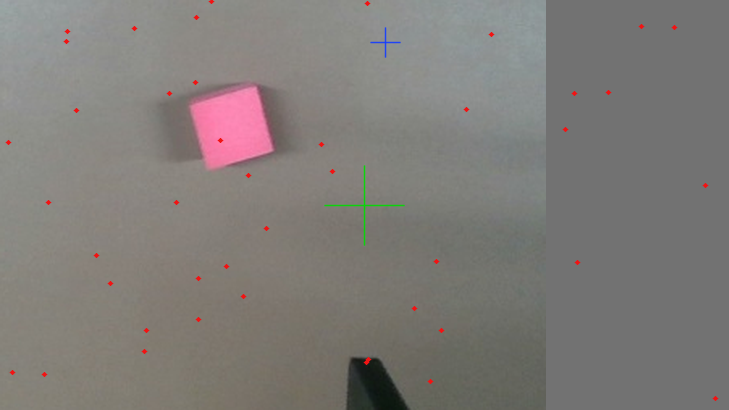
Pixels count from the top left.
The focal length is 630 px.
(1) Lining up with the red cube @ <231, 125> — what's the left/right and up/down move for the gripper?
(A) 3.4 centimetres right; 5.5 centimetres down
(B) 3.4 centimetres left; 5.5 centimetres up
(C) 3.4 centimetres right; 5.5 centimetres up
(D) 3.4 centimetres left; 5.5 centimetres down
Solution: (C)
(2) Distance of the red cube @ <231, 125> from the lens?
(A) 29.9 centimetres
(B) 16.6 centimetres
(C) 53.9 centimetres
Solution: (C)
